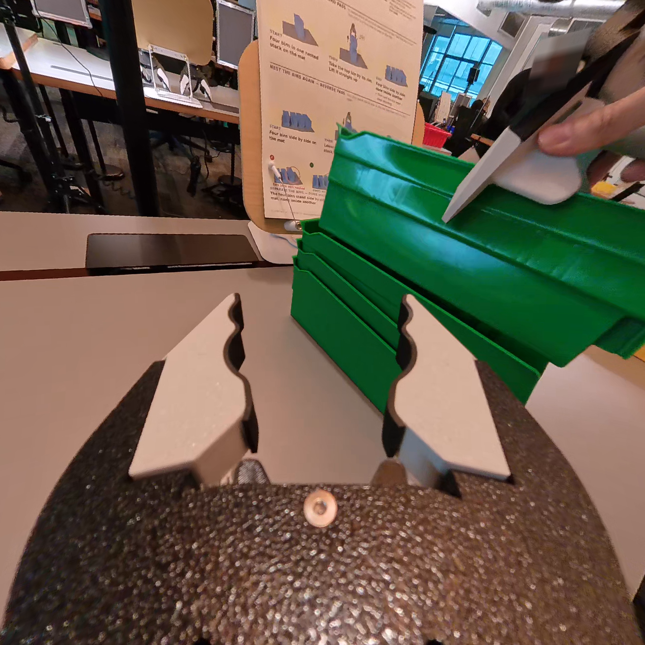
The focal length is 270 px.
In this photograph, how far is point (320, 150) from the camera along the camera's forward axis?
0.418 metres

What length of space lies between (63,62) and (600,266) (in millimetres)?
1944

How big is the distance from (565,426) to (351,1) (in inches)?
27.59

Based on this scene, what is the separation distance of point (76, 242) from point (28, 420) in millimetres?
299

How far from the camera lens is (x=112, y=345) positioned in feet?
1.034

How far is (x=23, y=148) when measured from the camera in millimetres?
1948

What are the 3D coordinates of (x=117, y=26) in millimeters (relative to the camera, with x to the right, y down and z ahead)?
(-361, -520, 475)

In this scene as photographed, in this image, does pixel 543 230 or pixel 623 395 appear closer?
pixel 543 230

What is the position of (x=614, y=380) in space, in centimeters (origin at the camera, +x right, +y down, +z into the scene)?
(58.8, 11.7, 54.5)

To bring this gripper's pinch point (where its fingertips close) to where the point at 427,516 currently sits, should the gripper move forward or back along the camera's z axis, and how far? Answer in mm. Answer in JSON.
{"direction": "back", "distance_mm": 104}

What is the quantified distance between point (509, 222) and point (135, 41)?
2.385ft

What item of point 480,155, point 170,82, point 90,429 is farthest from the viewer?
point 480,155

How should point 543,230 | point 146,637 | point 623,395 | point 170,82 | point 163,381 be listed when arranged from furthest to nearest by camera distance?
point 170,82 > point 623,395 > point 543,230 > point 163,381 > point 146,637

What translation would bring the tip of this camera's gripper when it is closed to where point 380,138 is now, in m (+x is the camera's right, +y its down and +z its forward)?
(0.053, -0.155, 0.096)

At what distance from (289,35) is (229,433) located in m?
0.492

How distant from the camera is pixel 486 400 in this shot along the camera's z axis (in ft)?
0.250

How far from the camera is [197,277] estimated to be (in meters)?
0.434

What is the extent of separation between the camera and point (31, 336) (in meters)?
0.297

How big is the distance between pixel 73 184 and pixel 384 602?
1.710 metres

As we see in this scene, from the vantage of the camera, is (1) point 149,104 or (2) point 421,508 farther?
(1) point 149,104

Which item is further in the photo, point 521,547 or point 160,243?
point 160,243

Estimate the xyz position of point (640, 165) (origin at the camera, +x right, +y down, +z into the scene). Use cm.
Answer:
(20.4, -10.0, 17.3)

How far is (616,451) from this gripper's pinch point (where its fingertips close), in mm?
552

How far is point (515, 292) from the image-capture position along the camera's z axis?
0.200 meters

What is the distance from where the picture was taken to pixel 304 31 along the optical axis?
36.0 centimetres

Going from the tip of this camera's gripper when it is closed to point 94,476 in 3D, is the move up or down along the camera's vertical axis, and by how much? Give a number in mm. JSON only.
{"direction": "down", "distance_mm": 48}

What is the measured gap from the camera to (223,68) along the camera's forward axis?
2099 millimetres
